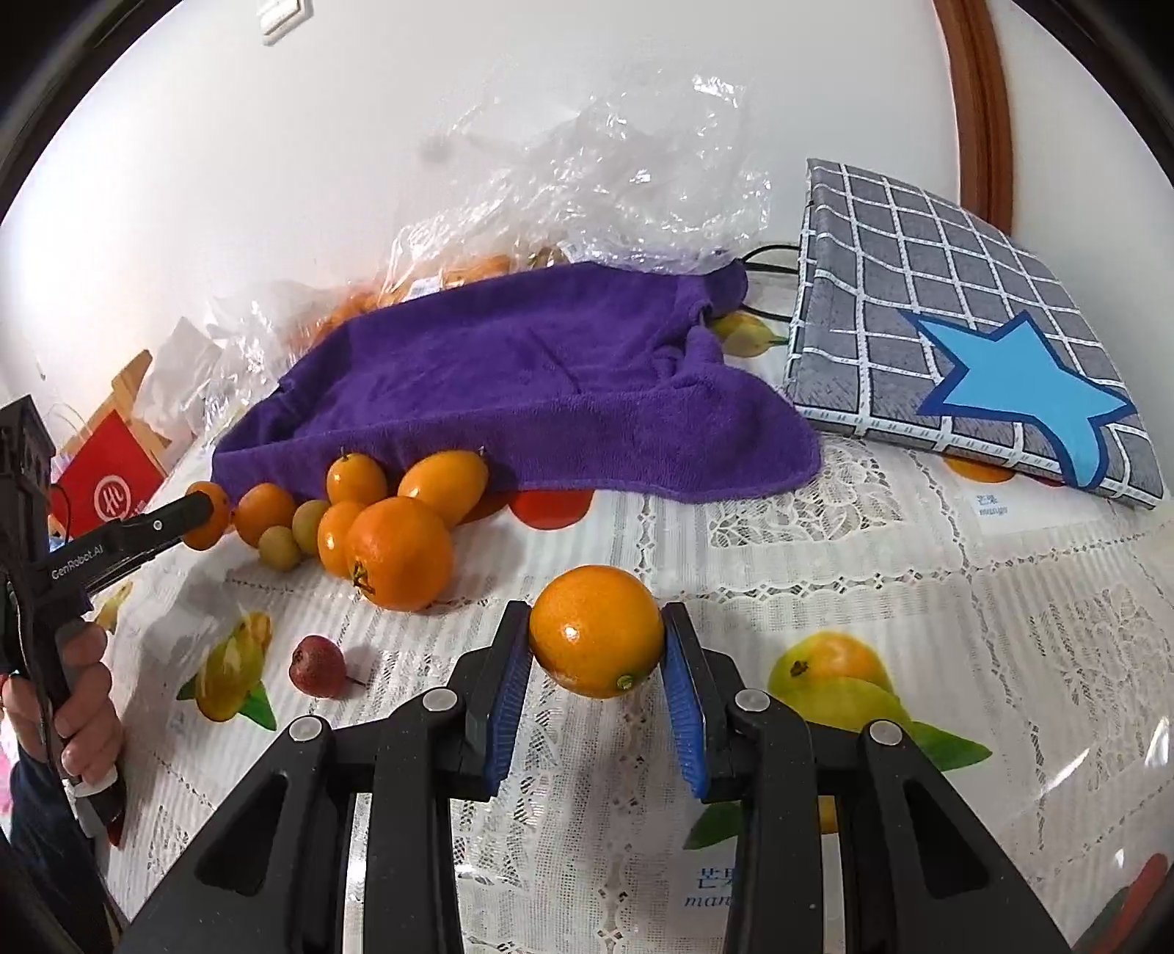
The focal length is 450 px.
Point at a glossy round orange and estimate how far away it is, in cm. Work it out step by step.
Position in the image: (596, 627)
Edges: (555, 579), (639, 683)
Size in pixels = sqrt((639 - 555)^2 + (683 - 579)^2) = 134 px
Physical size ≈ 3.3 cm
Depth = focal length * physical size / size in pixels = 450 * 3.3 / 134 = 11.1 cm
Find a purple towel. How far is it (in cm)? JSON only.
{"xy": [585, 376], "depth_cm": 24.7}
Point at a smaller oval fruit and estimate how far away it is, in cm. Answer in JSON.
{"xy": [450, 481], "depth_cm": 17.9}
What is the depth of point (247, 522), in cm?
19.6
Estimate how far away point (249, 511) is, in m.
0.197
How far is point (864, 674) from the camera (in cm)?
11.1
